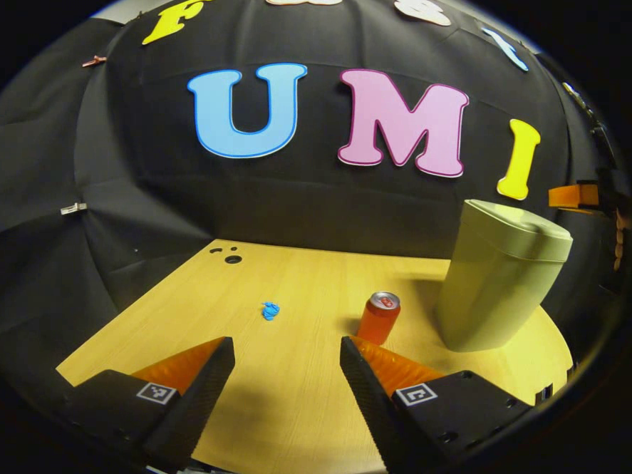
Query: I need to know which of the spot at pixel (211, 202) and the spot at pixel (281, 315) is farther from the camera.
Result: The spot at pixel (211, 202)
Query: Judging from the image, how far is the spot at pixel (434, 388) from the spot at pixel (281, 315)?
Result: 42.7 centimetres
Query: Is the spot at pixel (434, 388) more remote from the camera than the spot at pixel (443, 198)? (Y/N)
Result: N
